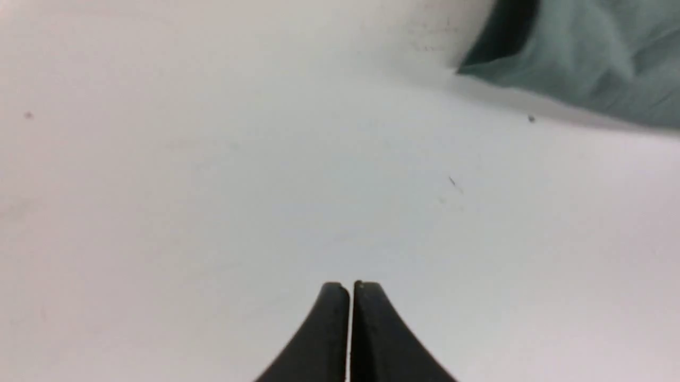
<question>Let me check the distance from the bare table @ (212, 186) to the spot at (379, 244). Answer in millimeters.</question>
<answer>98</answer>
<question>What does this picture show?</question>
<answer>It shows a mostly empty pale surface with a piece of grey-green cloth at the top right and dark gripper fingers at the bottom.</answer>
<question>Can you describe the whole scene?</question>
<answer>A pale, whitish surface fills most of the view, with a few small dark specks and marks on it. A grey-green piece of cloth lies in the top right corner, partly cut off by the edge of the photo. Two dark, tapered gripper fingers point up from the bottom edge, close together.</answer>
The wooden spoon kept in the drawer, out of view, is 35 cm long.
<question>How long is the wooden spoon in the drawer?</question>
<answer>The wooden spoon is 35 cm long.</answer>
